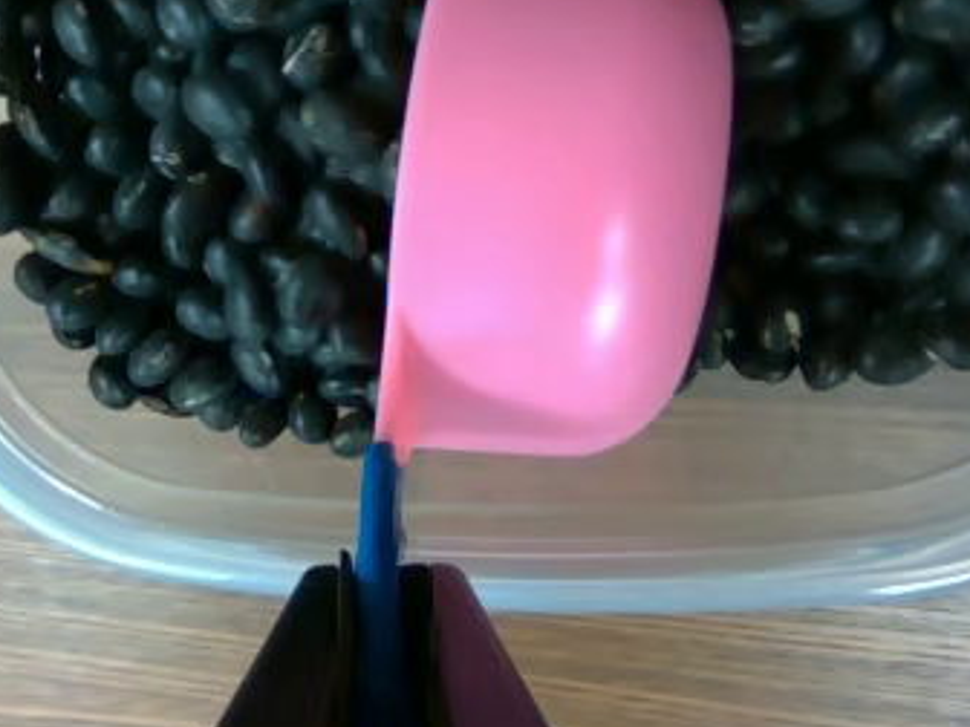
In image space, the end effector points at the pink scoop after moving up.
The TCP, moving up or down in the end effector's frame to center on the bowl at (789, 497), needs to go 4.7 cm down.
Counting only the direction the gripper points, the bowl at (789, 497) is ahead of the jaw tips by 7.9 cm.
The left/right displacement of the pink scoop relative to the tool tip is 1.9 cm to the right.
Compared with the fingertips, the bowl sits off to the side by 8.0 cm to the right.
